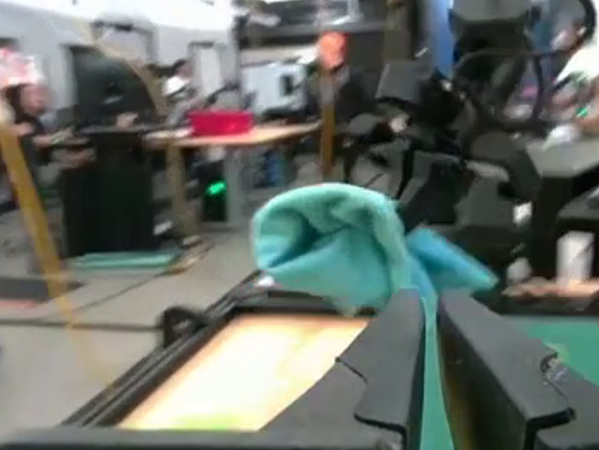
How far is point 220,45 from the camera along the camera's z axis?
565.1 centimetres

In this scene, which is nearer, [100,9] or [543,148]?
[543,148]

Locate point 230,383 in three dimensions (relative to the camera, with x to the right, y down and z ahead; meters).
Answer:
(-0.075, 0.179, 0.644)

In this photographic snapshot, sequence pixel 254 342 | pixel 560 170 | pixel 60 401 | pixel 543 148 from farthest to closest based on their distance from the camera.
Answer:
1. pixel 60 401
2. pixel 543 148
3. pixel 560 170
4. pixel 254 342

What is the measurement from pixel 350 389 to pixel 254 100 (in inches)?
224.20

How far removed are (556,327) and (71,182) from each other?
174.28 inches

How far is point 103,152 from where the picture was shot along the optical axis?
439.5 cm

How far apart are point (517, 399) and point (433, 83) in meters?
0.380

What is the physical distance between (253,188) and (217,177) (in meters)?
0.584

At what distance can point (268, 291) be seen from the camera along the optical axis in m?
0.889

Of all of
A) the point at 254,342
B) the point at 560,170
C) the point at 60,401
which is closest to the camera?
the point at 254,342

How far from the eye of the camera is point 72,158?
4431 millimetres

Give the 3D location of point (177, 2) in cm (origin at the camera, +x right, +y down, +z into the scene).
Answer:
(-114.5, -213.5, 555.9)

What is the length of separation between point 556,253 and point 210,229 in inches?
173.34

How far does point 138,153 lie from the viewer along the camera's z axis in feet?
14.695

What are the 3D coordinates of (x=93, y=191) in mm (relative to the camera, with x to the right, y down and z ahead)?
(-1529, -253, 4463)

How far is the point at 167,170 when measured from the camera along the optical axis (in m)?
4.816

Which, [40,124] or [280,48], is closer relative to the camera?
[40,124]

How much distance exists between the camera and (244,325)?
2.664 ft

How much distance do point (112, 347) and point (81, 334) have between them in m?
0.308

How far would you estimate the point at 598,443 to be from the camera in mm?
48

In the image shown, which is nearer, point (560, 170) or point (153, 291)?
point (560, 170)

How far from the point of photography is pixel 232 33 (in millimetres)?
5666
